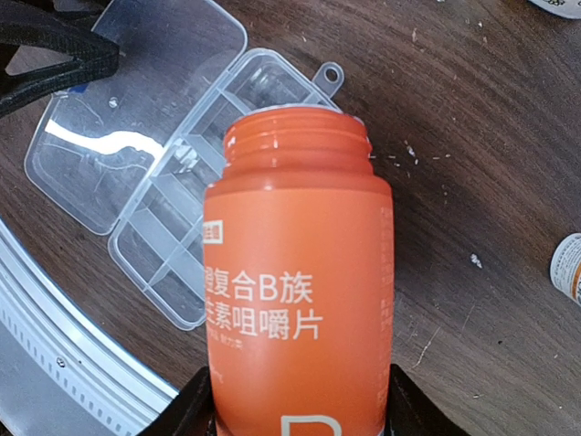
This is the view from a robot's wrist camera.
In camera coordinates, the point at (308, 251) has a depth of 0.060 m.
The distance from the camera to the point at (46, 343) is 0.206 m.
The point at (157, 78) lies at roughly 0.137 m from the camera.
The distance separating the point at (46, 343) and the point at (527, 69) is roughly 0.396 m.
